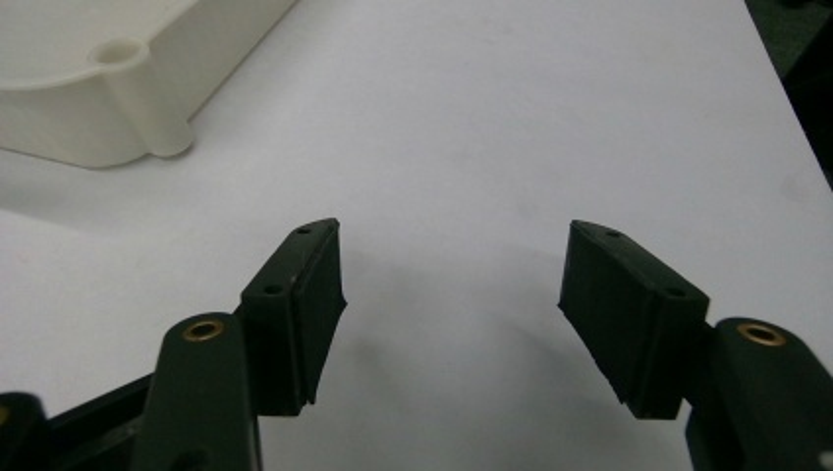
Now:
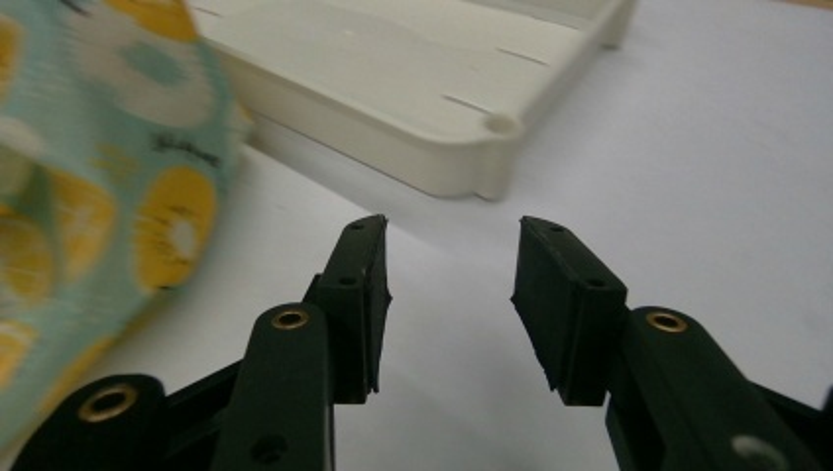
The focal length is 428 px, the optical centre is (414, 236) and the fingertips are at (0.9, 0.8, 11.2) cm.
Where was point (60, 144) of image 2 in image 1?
out of view
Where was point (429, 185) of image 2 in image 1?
[78, 155]
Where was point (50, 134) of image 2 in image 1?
out of view
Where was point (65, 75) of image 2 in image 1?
out of view
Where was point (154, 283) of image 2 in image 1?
out of view
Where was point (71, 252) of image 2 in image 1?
out of view
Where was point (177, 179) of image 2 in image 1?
out of view
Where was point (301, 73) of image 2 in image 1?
out of view
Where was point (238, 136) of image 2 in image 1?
out of view
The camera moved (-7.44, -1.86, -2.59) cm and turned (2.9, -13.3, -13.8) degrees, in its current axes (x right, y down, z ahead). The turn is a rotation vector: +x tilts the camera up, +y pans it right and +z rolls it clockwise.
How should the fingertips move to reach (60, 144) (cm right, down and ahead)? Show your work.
Match in image 1: out of view, so can't triangulate
Depth by eye ≈ 12.6 cm
Right of the camera ≈ -10.6 cm
Down from the camera ≈ -2.8 cm
From the fingertips = (right, down, depth) - fingertips = (-10.6, -2.8, 12.6) - (0.9, 0.8, 11.2) = (-11.5, -3.6, 1.4) cm
Between the fingers? no
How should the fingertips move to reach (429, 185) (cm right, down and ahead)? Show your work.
Match in image 1: (78, 155)
Lens distortion: small
With the camera's turn undone = (78, 155) rotated by (-2.9, 13.3, 13.8) degrees = (239, 130)
Disparity in x = 239 - 429 = -190 px
Pixels from centre = 239 - 414 = -175 px
Depth = (focal length × move right - pixels from centre × move ahead) / disparity = (428 × (-7.44) - (-175) × (-2.59)) / (-190) = (-3184.32 - 453.25) / (-190) = -3637.57 / (-190) = 19.1 cm
Right of the camera = (x - centre x) × depth / focal length = (429 - 414) × 19.1 / 428 = 0.7 cm
Down from the camera = (y - centre y) × depth / focal length = (185 - 236) × 19.1 / 428 = -2.3 cm
From the fingertips = (right, down, depth) - fingertips = (0.7, -2.3, 19.1) - (0.9, 0.8, 11.2) = (-0.2, -3.1, 7.9) cm
Between the fingers? no
